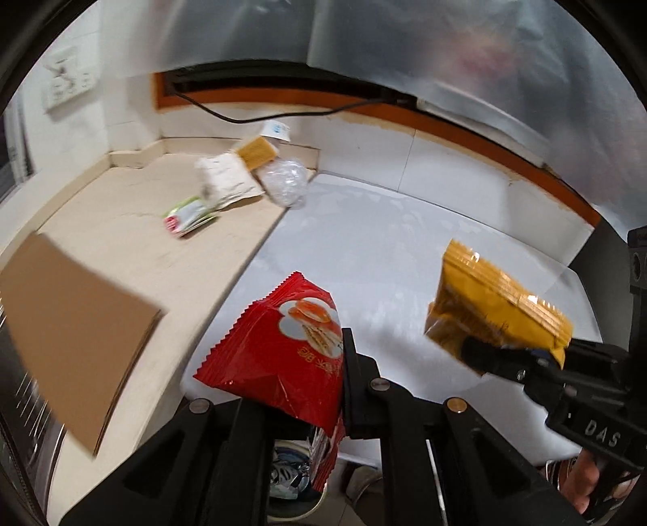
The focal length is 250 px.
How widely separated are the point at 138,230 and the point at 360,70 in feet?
1.189

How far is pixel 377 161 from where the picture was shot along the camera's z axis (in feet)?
1.256

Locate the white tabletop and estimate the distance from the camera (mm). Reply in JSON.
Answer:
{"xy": [384, 259], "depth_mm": 291}

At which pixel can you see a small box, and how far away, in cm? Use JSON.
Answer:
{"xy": [259, 152], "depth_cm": 30.7}

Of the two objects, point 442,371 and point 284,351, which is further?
point 442,371

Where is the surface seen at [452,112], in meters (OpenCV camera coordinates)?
(0.172, -0.215, 0.246)

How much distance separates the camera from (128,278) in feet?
0.737

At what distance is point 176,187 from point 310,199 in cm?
23.8

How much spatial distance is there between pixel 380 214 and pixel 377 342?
206 mm

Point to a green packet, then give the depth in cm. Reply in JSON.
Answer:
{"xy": [188, 211], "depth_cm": 27.6}

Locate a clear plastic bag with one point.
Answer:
[285,182]

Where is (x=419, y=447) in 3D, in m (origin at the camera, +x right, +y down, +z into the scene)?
(0.026, 0.046, 0.051)

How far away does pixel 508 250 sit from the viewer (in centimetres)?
34.7

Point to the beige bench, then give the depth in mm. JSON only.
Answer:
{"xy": [121, 211], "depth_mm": 309}

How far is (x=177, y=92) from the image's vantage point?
361 millimetres

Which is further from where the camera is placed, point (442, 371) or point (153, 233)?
point (153, 233)

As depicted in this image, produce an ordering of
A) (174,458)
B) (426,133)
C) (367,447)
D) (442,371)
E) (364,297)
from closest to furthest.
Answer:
(174,458), (367,447), (442,371), (364,297), (426,133)

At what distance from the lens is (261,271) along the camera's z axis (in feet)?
0.846

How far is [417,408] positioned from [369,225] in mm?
288

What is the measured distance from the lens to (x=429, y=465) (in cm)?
4.4

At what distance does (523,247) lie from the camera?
362mm

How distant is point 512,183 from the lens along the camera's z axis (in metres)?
0.312
